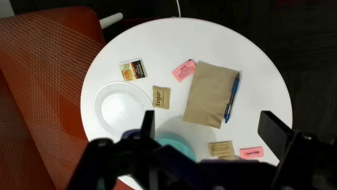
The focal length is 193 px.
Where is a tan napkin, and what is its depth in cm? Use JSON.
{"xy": [210, 95], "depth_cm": 49.1}
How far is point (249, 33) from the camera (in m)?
1.105
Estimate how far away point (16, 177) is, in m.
0.920
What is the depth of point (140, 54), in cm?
48.9
